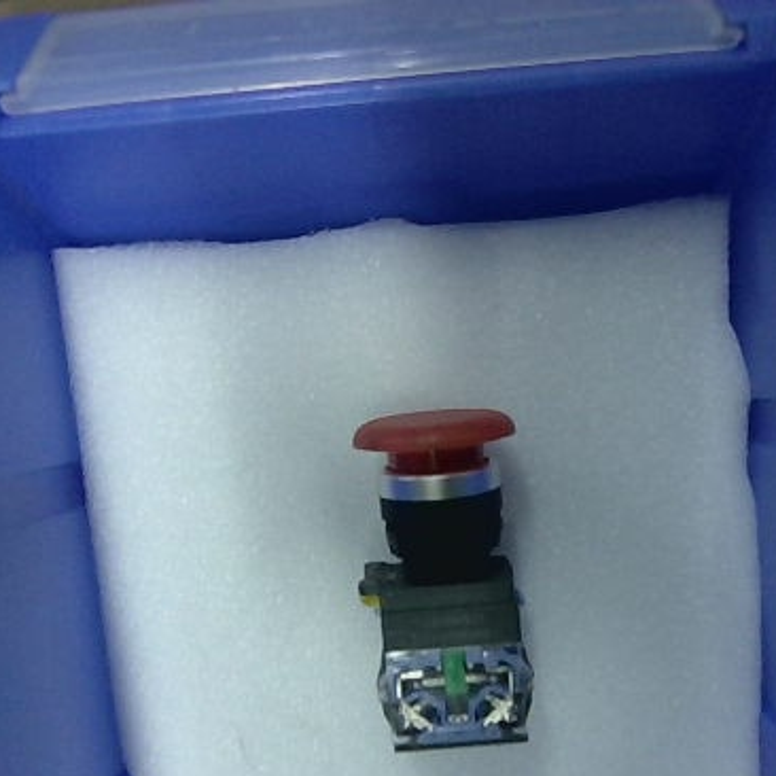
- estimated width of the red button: 1.4cm
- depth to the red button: 22.0cm
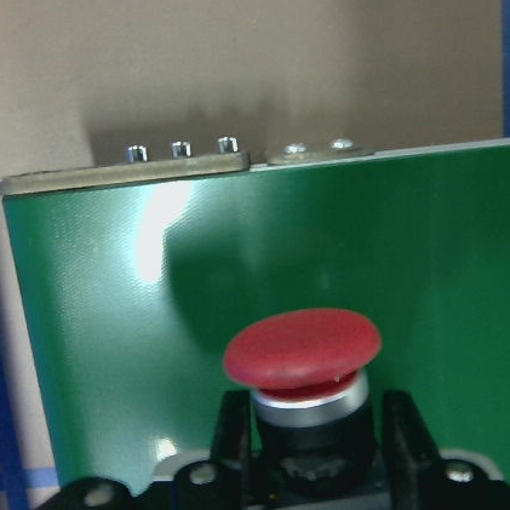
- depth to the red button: 14.5cm
